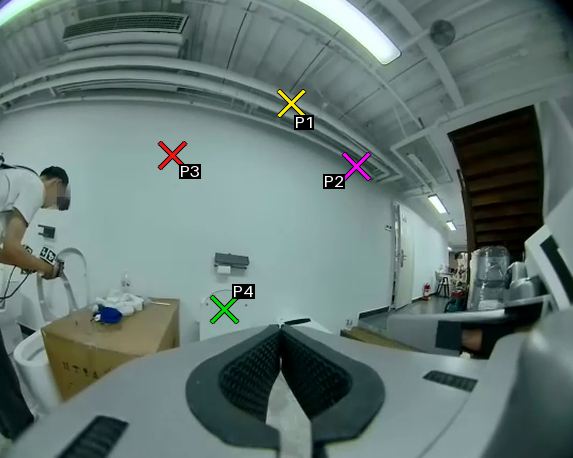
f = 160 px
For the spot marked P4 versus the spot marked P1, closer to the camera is the spot marked P4.
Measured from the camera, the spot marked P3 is 119cm away.
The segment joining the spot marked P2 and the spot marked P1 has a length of 146cm.
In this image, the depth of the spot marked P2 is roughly 238cm.
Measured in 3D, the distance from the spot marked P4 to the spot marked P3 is 137cm.
